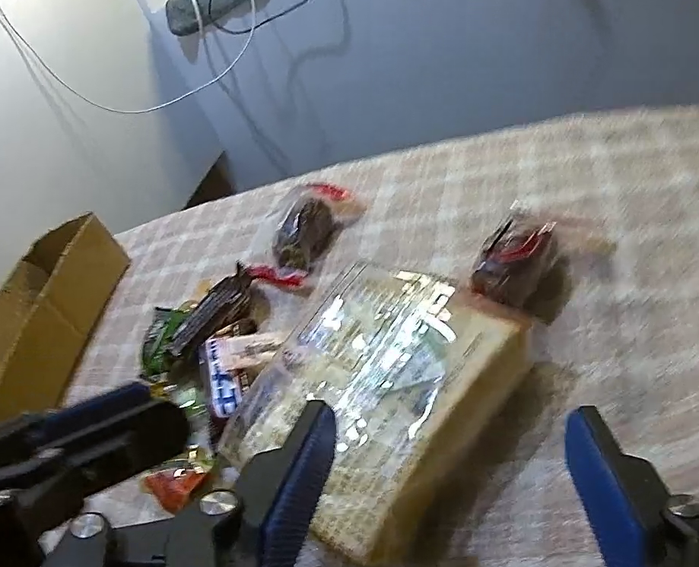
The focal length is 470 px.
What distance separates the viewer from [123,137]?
0.670 m

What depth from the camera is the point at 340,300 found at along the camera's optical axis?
0.194 metres

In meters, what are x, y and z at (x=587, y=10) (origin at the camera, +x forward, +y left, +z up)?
(0.536, -0.325, 0.408)

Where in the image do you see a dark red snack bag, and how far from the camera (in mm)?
(516, 262), 190 mm

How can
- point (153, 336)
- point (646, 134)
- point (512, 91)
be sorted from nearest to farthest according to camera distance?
point (646, 134), point (153, 336), point (512, 91)

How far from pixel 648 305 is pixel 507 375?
3.06 inches

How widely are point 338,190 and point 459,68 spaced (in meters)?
0.480

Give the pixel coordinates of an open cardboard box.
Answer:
(33, 323)

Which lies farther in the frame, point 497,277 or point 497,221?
point 497,221

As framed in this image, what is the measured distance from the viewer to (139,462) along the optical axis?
0.126 metres

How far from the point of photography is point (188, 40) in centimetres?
72.7

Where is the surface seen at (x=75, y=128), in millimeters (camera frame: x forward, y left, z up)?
(583, 417, 223)

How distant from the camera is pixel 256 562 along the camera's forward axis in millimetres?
68

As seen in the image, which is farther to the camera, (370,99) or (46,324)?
(370,99)

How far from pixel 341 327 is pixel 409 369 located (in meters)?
0.034

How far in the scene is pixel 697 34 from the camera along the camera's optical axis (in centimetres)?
49.1

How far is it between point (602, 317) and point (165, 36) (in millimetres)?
843

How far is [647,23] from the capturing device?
51.4cm

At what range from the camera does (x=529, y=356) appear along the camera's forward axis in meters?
0.167
